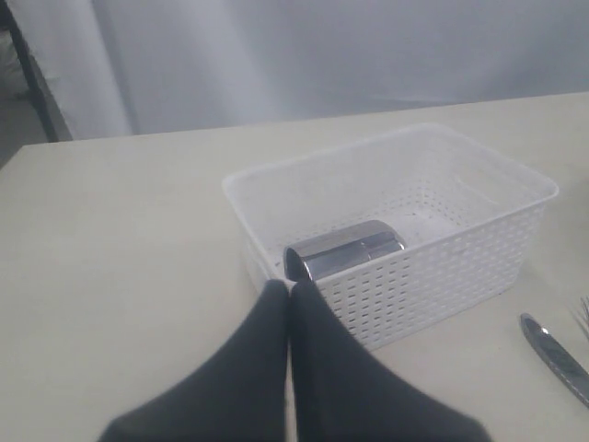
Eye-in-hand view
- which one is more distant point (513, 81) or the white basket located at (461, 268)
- point (513, 81)
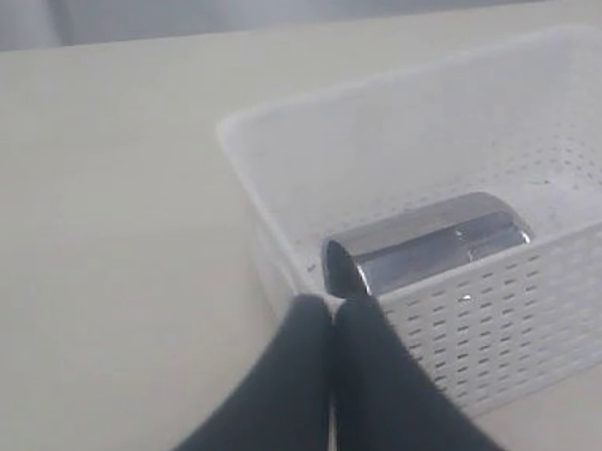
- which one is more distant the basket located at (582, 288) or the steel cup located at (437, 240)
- the steel cup
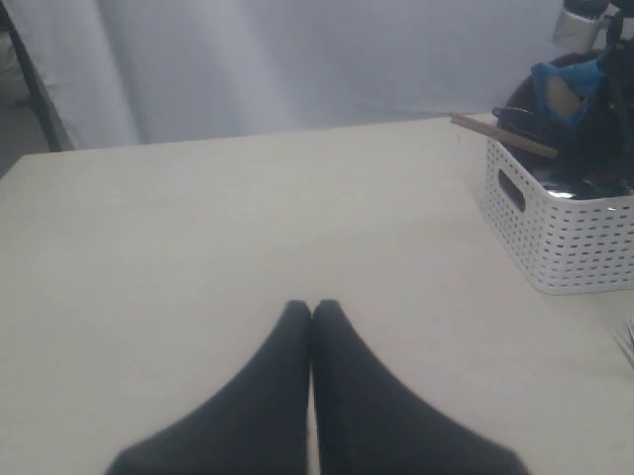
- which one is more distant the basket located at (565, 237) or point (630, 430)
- the basket located at (565, 237)
